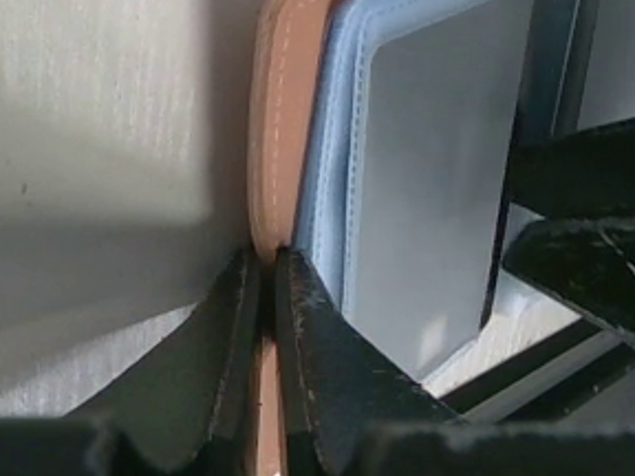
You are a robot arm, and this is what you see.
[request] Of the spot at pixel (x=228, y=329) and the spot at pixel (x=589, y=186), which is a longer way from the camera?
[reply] The spot at pixel (x=589, y=186)
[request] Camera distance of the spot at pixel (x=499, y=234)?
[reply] 19.9 cm
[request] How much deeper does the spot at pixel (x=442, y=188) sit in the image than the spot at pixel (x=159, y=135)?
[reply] 4.7 cm
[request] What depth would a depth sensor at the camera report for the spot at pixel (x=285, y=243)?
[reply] 14.6 cm
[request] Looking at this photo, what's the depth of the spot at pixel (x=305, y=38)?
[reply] 12.8 cm
